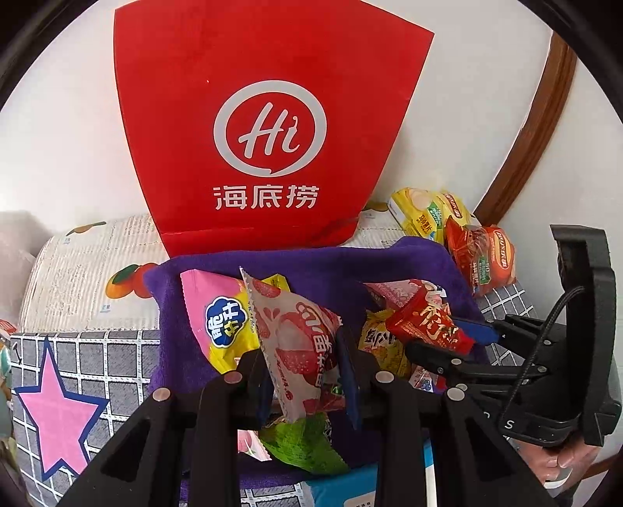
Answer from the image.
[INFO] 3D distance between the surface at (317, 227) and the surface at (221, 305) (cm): 13
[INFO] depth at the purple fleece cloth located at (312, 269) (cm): 25
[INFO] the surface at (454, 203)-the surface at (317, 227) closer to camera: surface at (317, 227)
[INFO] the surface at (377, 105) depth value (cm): 15
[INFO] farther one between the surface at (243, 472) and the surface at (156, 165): surface at (156, 165)
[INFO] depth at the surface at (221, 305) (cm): 17
